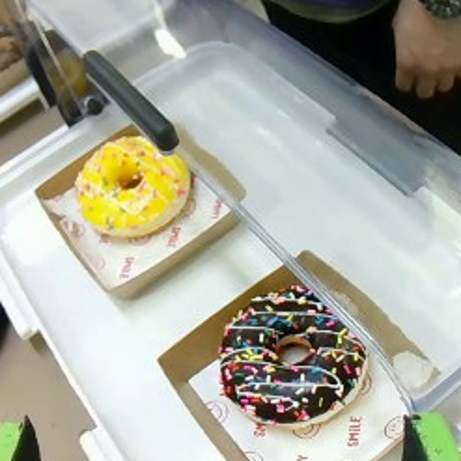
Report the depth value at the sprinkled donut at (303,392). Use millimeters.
approx. 398 mm

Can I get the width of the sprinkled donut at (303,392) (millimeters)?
approx. 88 mm

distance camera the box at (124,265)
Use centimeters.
approx. 50.8 cm

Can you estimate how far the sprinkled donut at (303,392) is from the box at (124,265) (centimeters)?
approx. 18.2 cm

